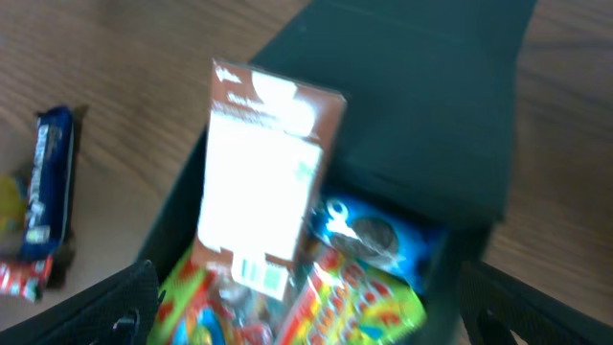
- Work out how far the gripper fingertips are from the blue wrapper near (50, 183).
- Estimated at 12.1 inches.
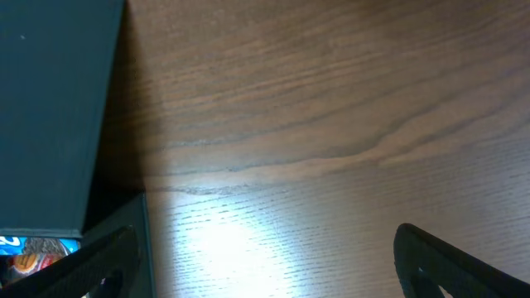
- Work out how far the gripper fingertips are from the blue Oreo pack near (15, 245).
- Estimated at 9.2 inches.
